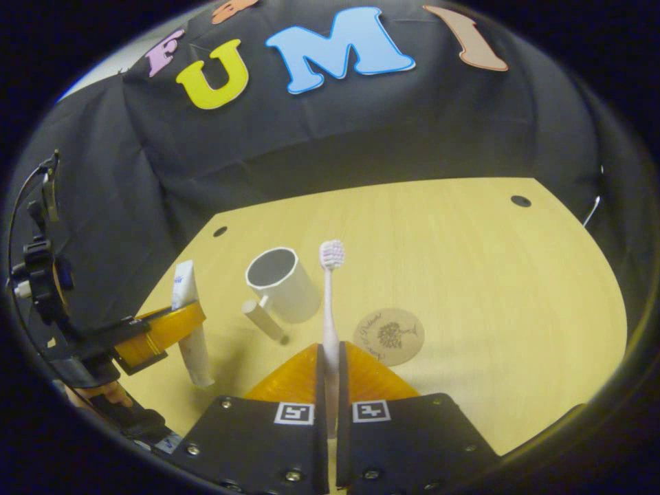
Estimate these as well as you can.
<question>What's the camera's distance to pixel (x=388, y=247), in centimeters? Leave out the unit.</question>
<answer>37.9</answer>
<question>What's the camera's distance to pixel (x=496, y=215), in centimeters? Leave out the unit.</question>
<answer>36.8</answer>
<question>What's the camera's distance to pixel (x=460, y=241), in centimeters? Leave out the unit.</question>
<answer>34.2</answer>
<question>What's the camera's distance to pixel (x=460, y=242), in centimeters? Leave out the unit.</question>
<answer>34.0</answer>
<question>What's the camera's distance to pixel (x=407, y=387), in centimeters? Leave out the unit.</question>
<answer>7.9</answer>
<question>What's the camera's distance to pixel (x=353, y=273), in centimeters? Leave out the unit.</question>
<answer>34.9</answer>
